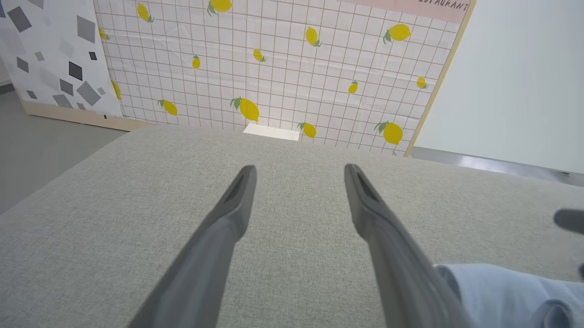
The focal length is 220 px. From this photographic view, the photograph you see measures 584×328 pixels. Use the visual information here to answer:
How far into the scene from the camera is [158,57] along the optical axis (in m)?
0.81

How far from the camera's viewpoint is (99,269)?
0.574 feet

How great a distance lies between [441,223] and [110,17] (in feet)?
3.64

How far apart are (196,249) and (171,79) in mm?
959

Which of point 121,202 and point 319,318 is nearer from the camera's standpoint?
point 319,318

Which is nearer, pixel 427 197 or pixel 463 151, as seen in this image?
pixel 427 197

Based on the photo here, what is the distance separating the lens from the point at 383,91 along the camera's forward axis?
802 mm

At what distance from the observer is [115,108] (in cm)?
95.2

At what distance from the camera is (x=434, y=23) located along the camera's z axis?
26.73 inches

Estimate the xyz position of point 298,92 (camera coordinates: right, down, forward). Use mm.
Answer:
(27, -238, 833)

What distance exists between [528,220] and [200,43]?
3.088 ft

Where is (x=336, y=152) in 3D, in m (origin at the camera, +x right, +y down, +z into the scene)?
(0.078, -0.006, 0.390)

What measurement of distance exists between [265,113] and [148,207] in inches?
27.47

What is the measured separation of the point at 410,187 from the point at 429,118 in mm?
845

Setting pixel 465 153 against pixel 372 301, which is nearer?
pixel 372 301

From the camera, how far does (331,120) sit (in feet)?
2.89

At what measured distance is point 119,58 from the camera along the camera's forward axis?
0.83 meters

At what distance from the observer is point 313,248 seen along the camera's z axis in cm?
21.0

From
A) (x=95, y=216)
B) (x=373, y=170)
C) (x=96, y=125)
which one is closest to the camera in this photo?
(x=95, y=216)

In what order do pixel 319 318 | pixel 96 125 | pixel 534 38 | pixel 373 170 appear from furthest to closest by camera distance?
pixel 96 125
pixel 534 38
pixel 373 170
pixel 319 318

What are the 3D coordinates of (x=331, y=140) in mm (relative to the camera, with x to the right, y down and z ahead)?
(164, -61, 920)

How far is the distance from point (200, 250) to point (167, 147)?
327mm

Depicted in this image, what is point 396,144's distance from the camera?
90.6cm
